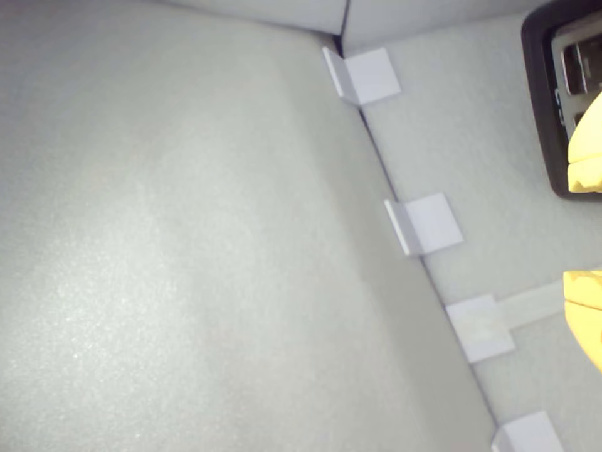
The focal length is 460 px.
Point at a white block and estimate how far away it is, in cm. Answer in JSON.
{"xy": [476, 317], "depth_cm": 56.6}
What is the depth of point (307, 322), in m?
0.402
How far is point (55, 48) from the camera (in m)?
0.387
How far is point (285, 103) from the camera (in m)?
0.519
